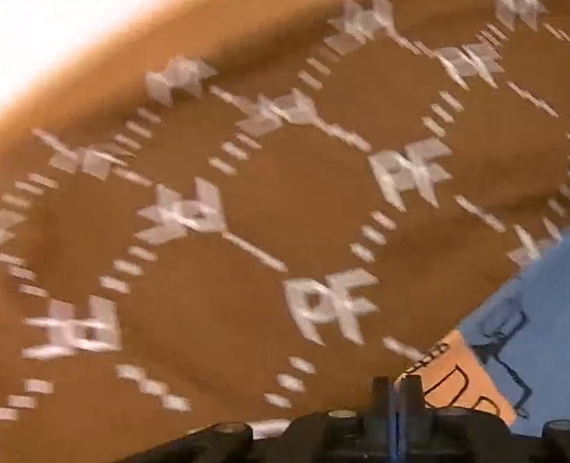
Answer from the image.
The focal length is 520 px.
[request] how far away is the brown PF-print cloth at (x=222, y=200) from the spot at pixel (x=559, y=170)
Use meters. A rough figure will do.
[reply] approximately 0.15 m
[request] What is the direct line distance between the spot at pixel (x=274, y=418) and the spot at pixel (x=256, y=244), in meters? A rough figure will do.
[reply] approximately 0.07 m
[request] What's the depth of the spot at pixel (x=142, y=205) in this frame, in meters? A rough figure will do.
[reply] approximately 0.19 m
[request] What depth would a depth sensor at the camera report for the spot at pixel (x=504, y=446), in meters? A rough figure will do.
[reply] approximately 0.08 m
[request] The brown PF-print cloth at (x=222, y=200) — depth, in meters? A rough figure will do.
[reply] approximately 0.20 m
[request] From where the camera sits, does the spot at pixel (x=437, y=241) lie nearer than the spot at pixel (x=478, y=394)? True or false?
[reply] false
[request] Camera-wise, the spot at pixel (x=274, y=418) or the spot at pixel (x=559, y=170), which is closer?
[reply] the spot at pixel (x=274, y=418)
